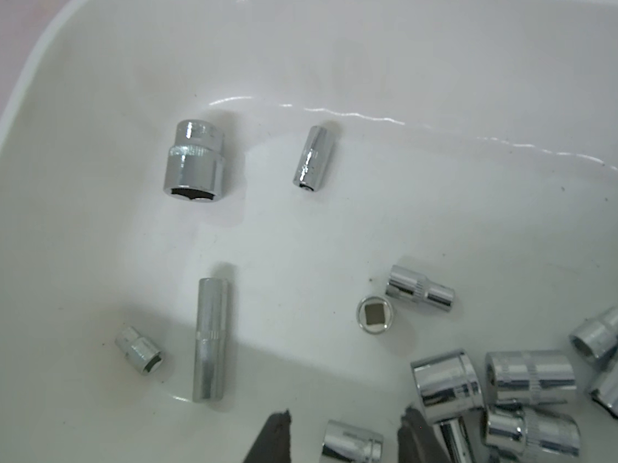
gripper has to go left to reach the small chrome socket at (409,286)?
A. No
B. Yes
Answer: A
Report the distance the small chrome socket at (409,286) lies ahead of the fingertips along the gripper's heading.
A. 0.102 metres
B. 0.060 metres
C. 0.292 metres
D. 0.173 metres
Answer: B
